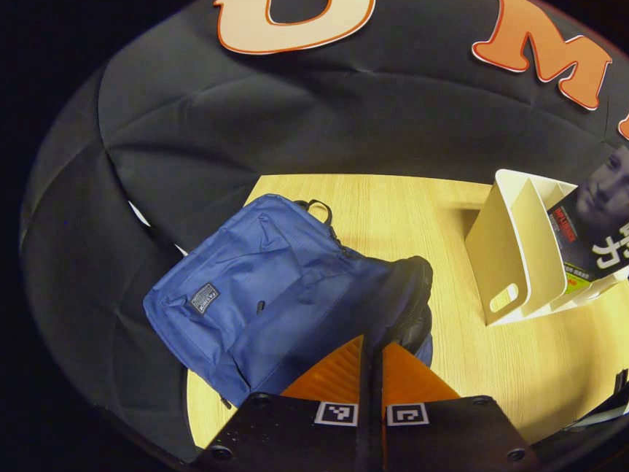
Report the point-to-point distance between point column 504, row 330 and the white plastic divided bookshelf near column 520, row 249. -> approximately 185 millimetres
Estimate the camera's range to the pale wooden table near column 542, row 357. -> approximately 209 millimetres
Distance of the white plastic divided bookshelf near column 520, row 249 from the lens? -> approximately 222 millimetres
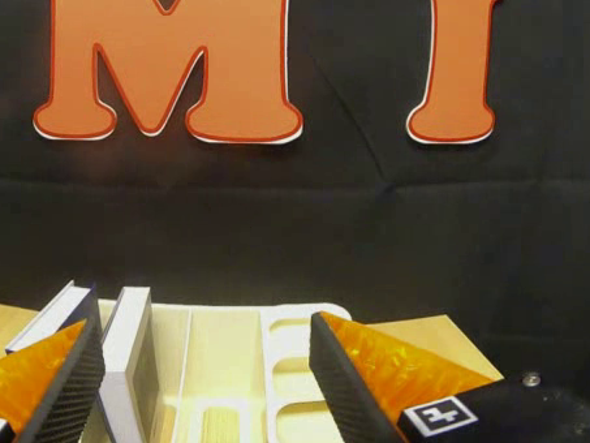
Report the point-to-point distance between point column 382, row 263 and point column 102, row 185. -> approximately 443 millimetres
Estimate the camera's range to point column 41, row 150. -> approximately 481 millimetres
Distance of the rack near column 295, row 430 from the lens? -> approximately 353 millimetres
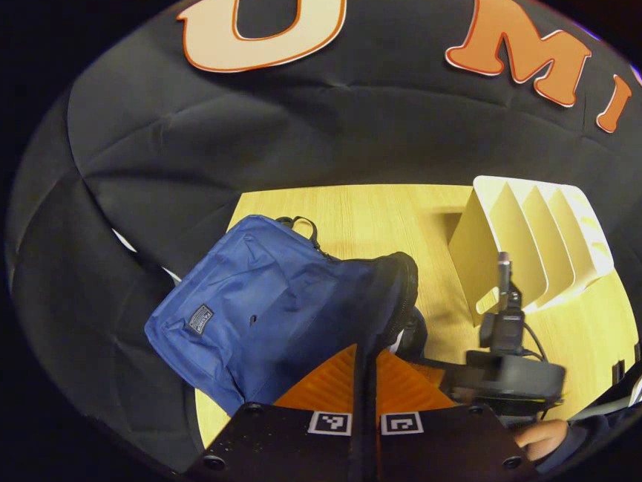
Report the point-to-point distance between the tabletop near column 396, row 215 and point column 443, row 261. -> approximately 164 millimetres
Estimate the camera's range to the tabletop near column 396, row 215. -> approximately 530 millimetres
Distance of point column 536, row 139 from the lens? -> approximately 349 millimetres
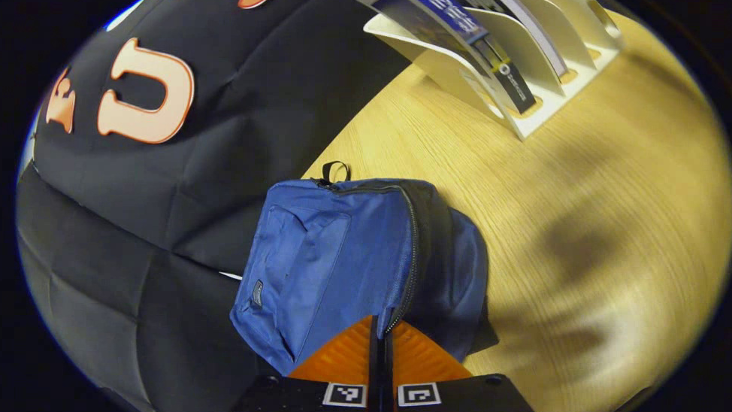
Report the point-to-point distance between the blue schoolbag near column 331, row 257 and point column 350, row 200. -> approximately 83 millimetres
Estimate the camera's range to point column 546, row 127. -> approximately 198 millimetres
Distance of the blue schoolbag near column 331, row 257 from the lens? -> approximately 275 millimetres
